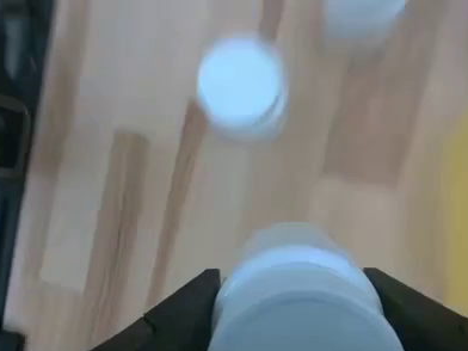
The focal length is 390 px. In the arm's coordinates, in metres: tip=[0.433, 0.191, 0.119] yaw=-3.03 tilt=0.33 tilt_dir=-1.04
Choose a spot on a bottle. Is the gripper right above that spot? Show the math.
Bottle: pixel (302, 328)
Where the gripper would land: (291, 282)
Gap right in the image ≈ 0.003 m
Gap up in the image ≈ 0.003 m
Image right, in the arm's axes = (cos(yaw), sin(yaw)) = (cos(-3.03), sin(-3.03)) = (-0.994, -0.111)
Image up, in the arm's axes = (-sin(yaw), cos(yaw)) = (0.111, -0.994)
Move = gap right × image right + gap up × image up = 0.003 × (-0.994, -0.111) + 0.003 × (0.111, -0.994) = (-0.003, -0.003) m
New position = tip + move = (0.433, 0.191) + (-0.003, -0.003) = (0.430, 0.188) m
Length of the move = √((-0.003)² + (-0.003)²) = 0.004 m
Lined up (within 0.02 m)? 0.004 < 0.02, so yes
